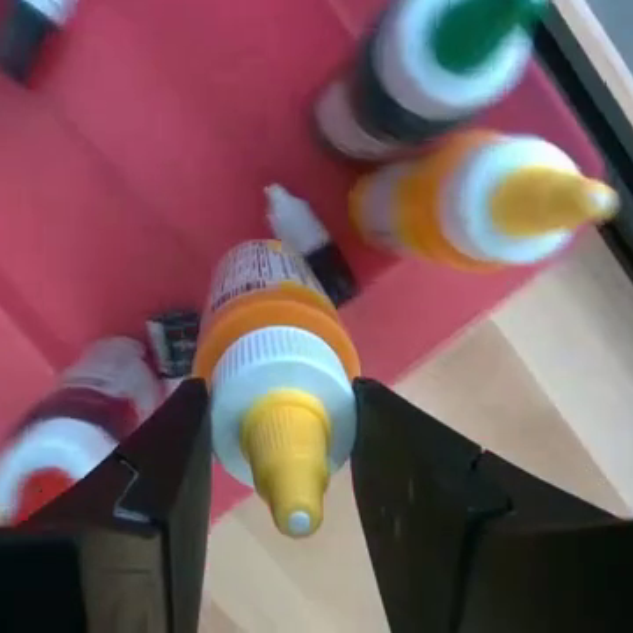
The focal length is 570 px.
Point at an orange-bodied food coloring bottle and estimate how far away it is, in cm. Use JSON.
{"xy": [276, 380], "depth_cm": 9.9}
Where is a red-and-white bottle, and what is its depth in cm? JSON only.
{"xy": [67, 431], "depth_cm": 13.4}
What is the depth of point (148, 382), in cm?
20.0
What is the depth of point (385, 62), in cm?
12.8
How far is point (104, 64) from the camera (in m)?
0.211
